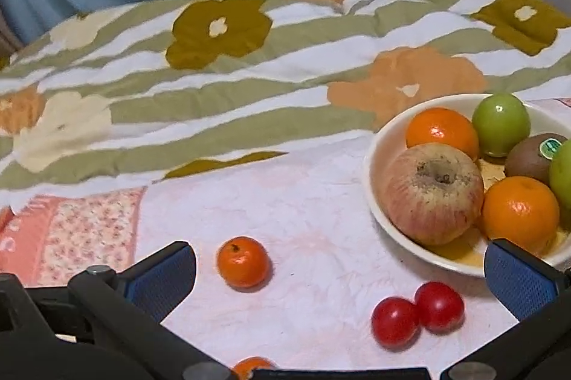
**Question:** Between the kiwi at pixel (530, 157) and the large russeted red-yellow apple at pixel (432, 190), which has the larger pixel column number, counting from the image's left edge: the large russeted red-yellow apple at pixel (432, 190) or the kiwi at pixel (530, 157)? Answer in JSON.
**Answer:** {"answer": "the kiwi"}

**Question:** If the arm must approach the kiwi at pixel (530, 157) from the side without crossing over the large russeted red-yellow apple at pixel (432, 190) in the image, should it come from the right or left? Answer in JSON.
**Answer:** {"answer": "right"}

